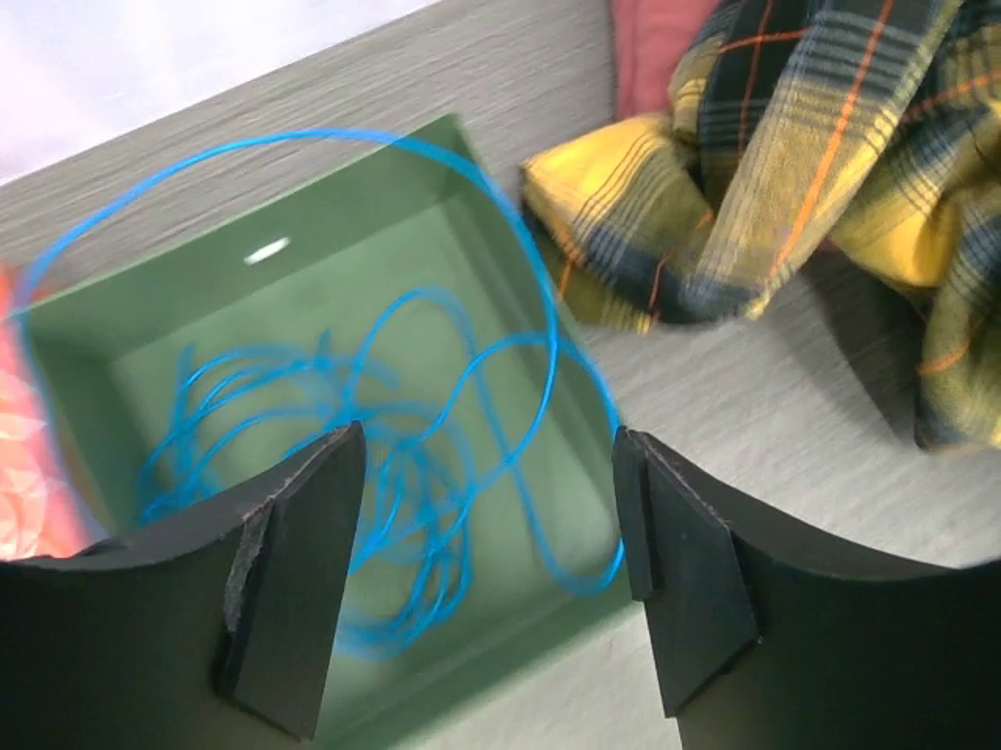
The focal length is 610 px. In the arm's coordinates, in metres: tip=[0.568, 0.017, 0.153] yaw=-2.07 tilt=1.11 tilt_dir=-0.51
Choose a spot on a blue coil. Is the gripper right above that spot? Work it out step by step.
Blue coil: at (415, 519)
Going straight down, the gripper lands at: (488, 482)
Offset right in the picture ≈ -0.033 m
Offset up in the picture ≈ -0.017 m
Picture right, in the arm's axes = (cos(yaw), sin(yaw)) = (cos(-2.07), sin(-2.07)) = (-0.479, -0.878)
Picture up, in the arm's axes = (-sin(yaw), cos(yaw)) = (0.878, -0.479)
Move = offset right × picture right + offset up × picture up = -0.033 × (-0.479, -0.878) + (-0.017) × (0.878, -0.479) = (0.001, 0.037) m
New position = tip + move = (0.568, 0.017) + (0.001, 0.037) = (0.569, 0.054) m
Distance to move = √(0.001² + 0.037²) = 0.037 m
Lined up (within 0.02 m)? 0.037 ≥ 0.02, so no
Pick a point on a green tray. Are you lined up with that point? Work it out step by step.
Green tray: at (391, 225)
Going straight down, the gripper lands at: (488, 482)
Offset right in the picture ≈ -0.049 m
Offset up in the picture ≈ 0.120 m
Picture right, in the arm's axes = (cos(yaw), sin(yaw)) = (cos(-2.07), sin(-2.07)) = (-0.479, -0.878)
Picture up, in the arm's axes = (-sin(yaw), cos(yaw)) = (0.878, -0.479)
Move = offset right × picture right + offset up × picture up = -0.049 × (-0.479, -0.878) + 0.120 × (0.878, -0.479) = (0.129, -0.014) m
New position = tip + move = (0.568, 0.017) + (0.129, -0.014) = (0.697, 0.003) m
Distance to move = √(0.129² + (-0.014)²) = 0.130 m
Lined up (within 0.02 m)? 0.130 ≥ 0.02, so no
